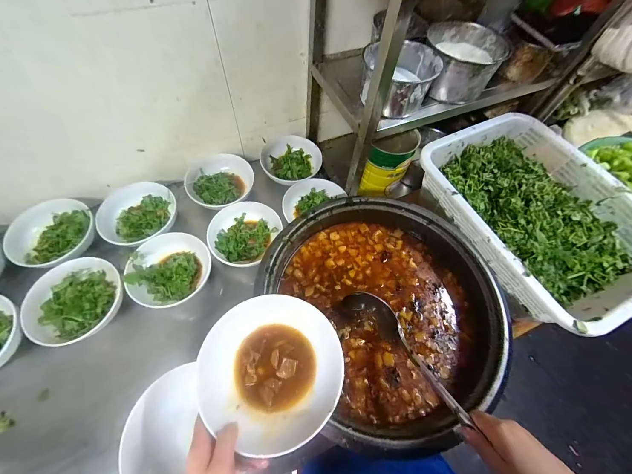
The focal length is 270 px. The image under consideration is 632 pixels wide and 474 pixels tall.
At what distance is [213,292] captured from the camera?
704 millimetres

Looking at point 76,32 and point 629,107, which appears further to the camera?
point 629,107

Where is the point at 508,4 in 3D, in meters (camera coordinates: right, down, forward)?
(0.461, -0.556, 0.644)

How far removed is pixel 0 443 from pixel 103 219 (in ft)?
1.519

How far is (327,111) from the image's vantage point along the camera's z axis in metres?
0.831

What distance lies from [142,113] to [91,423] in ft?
2.136

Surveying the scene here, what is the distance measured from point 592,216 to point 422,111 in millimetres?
471

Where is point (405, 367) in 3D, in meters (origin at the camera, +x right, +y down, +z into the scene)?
(0.161, 0.235, 0.485)

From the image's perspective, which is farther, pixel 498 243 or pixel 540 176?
pixel 540 176

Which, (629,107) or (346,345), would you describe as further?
(629,107)

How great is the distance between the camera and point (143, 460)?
39.3 cm

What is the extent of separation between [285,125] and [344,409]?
0.717 meters

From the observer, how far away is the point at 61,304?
0.569 m

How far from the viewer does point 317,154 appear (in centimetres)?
81.6

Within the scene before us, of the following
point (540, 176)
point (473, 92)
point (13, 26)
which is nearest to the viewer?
point (13, 26)

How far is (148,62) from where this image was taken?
0.537m

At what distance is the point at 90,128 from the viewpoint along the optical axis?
1.954 feet

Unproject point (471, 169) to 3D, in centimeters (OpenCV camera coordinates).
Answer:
(39.6, -17.1, 68.6)

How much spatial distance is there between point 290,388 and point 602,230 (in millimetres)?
764

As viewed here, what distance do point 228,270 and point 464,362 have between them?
589 millimetres

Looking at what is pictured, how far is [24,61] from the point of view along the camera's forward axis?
1.495ft

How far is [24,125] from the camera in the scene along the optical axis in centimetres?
54.3

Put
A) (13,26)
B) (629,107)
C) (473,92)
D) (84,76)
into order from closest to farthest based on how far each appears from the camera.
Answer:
(13,26) < (84,76) < (473,92) < (629,107)
